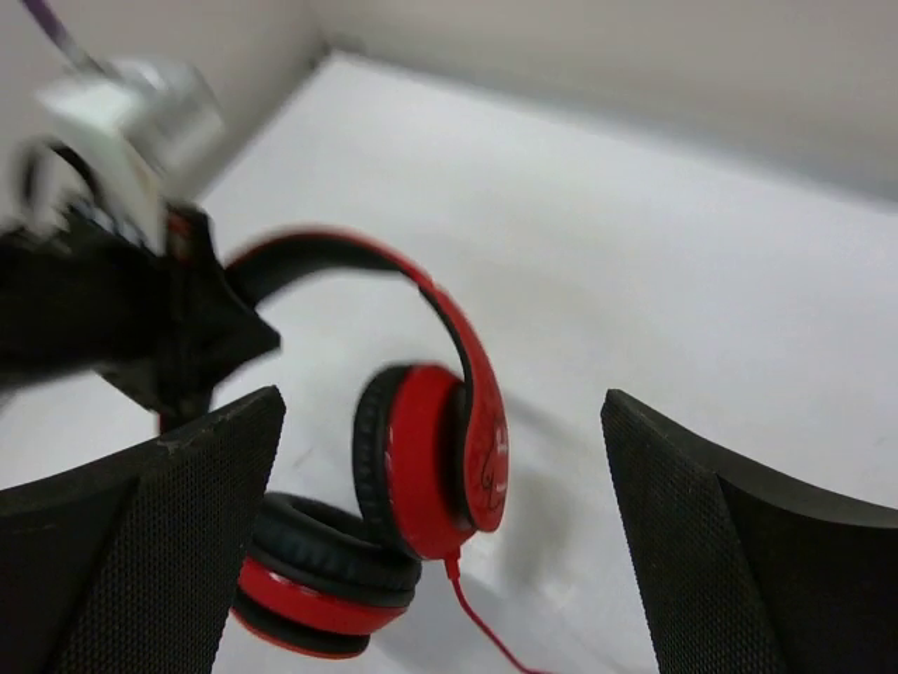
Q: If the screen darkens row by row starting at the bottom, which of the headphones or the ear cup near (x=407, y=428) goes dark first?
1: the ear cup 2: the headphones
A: 2
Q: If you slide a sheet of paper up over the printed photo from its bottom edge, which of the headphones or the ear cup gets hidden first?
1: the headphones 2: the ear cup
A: 1
